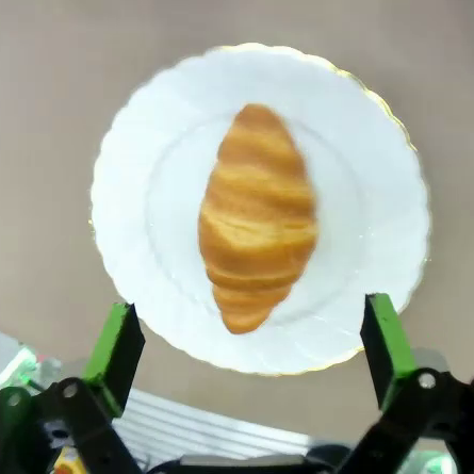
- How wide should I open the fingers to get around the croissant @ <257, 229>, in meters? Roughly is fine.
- 0.07 meters
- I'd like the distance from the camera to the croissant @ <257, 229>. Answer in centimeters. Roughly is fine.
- 20 centimeters
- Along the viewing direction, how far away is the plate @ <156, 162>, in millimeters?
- 238 millimeters
